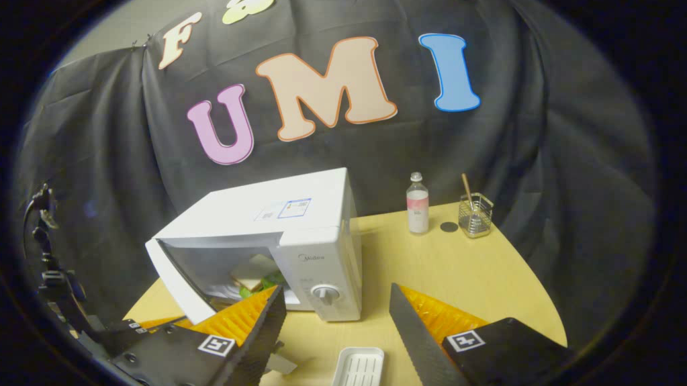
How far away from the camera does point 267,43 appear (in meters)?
0.488

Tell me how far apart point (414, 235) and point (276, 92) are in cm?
63.7

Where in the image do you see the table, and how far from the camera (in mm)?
(442, 268), 437 mm

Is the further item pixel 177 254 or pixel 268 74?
pixel 268 74

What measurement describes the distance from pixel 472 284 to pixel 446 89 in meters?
0.589

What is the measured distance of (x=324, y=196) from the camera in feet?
1.215

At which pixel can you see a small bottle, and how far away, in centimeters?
(418, 203), 54.4 centimeters

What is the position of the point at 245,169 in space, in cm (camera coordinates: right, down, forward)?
(-35.1, -9.8, 71.0)

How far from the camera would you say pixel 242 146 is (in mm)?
671

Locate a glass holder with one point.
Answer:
(474, 215)

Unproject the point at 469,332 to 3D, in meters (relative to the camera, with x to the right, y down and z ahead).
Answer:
(0.058, 0.070, 0.063)

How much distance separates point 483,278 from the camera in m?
0.367

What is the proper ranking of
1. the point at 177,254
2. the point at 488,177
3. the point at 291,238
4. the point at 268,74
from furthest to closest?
the point at 488,177, the point at 268,74, the point at 177,254, the point at 291,238

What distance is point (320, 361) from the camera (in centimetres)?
27.0

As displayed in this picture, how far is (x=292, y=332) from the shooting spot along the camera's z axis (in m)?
0.343

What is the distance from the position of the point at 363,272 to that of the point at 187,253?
44.7 centimetres

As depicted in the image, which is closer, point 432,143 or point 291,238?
point 291,238

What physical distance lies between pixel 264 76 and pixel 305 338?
79.1 centimetres

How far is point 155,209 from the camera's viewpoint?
2.366 ft

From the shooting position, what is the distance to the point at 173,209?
83.3cm

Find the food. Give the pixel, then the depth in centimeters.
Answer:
(254,276), 41.2 centimeters

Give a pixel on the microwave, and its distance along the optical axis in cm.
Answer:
(301, 221), 29.9 cm
